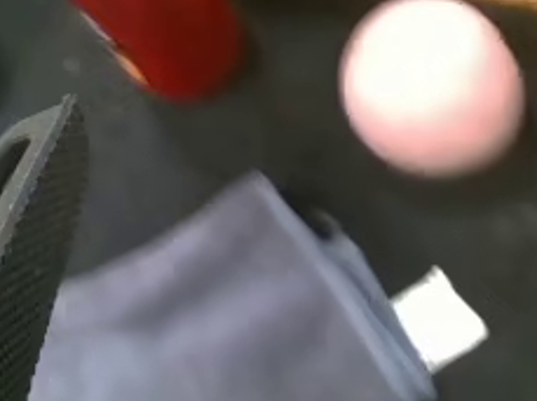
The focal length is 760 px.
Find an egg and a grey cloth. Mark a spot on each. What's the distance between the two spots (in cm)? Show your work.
Egg: pixel (434, 92), depth ≈ 26.8 cm
Grey cloth: pixel (230, 371), depth ≈ 26.7 cm
Difference in the image plane ≈ 12.1 cm
Depth difference = 26.8 − 26.7 = 0.1 cm
Total distance = √(difference in the image plane² + depth difference²) = √(12.1² + 0.1²) = 12.1 cm
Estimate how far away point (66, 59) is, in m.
0.358
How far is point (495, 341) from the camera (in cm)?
27.1
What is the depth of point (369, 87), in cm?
27.9
